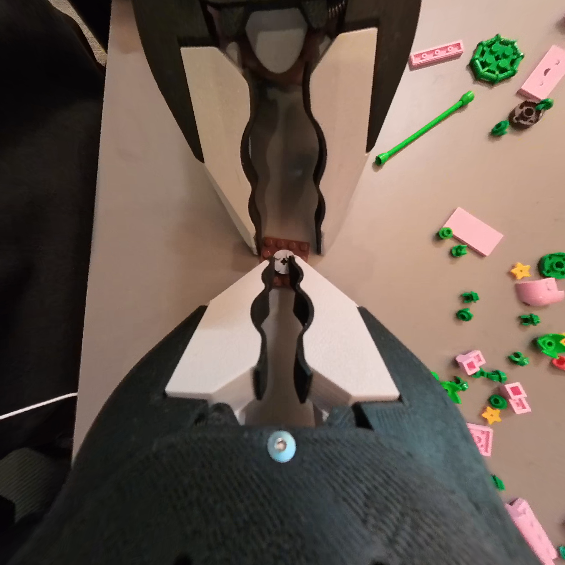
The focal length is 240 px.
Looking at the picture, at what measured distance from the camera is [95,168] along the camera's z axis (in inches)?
7.02

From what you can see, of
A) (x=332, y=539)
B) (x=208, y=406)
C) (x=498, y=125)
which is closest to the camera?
(x=332, y=539)

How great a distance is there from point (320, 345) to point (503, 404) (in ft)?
0.47

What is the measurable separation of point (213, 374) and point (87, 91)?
0.23m

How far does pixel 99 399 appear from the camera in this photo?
173 millimetres

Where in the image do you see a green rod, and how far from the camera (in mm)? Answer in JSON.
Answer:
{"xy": [425, 128], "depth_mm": 153}

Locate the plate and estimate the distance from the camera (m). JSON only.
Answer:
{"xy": [287, 244], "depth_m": 0.161}

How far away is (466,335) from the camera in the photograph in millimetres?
150

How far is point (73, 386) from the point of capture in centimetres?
18.1

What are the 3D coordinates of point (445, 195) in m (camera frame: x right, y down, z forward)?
(0.106, -0.057, 0.154)

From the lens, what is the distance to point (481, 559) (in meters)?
0.04

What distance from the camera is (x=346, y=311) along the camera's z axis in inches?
3.65

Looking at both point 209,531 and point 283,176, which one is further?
point 283,176

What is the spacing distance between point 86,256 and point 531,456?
1.071 ft

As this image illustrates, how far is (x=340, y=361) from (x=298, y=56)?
13.2 centimetres

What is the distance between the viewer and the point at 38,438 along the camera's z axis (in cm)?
19.0

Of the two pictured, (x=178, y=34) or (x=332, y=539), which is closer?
(x=332, y=539)

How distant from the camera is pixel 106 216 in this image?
0.18 metres

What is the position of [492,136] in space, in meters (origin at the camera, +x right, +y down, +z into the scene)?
(0.135, -0.094, 0.152)
